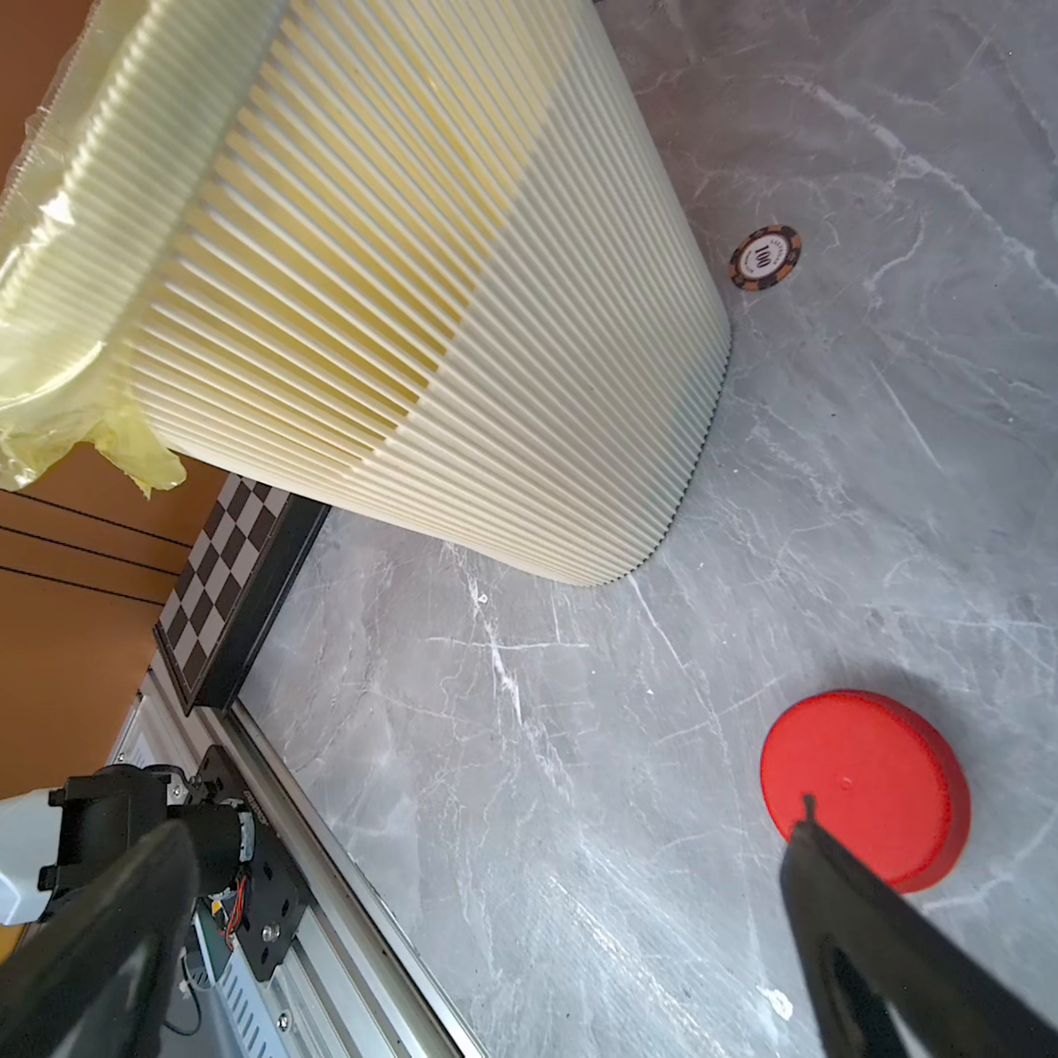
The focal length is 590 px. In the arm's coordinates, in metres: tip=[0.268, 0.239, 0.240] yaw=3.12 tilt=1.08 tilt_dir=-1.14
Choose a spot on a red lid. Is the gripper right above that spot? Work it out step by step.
Red lid: at (854, 751)
Going straight down, the gripper lands at: (827, 839)
Offset right in the image ≈ 0.023 m
Offset up in the image ≈ 0.029 m
Image right, in the arm's axes = (cos(yaw), sin(yaw)) = (cos(3.12), sin(3.12)) = (-1.000, 0.022)
Image up, in the arm's axes = (-sin(yaw), cos(yaw)) = (-0.022, -1.000)
Move = offset right · image right + offset up · image up = 0.023 · (-1.000, 0.022) + 0.029 · (-0.022, -1.000) = (-0.024, -0.028) m
Goal = tip + move = (0.268, 0.239) + (-0.024, -0.028) = (0.244, 0.211) m
Distance to move = √((-0.024)² + (-0.028)²) = 0.037 m
Lined up (within 0.02 m)? 0.037 ≥ 0.02, so no
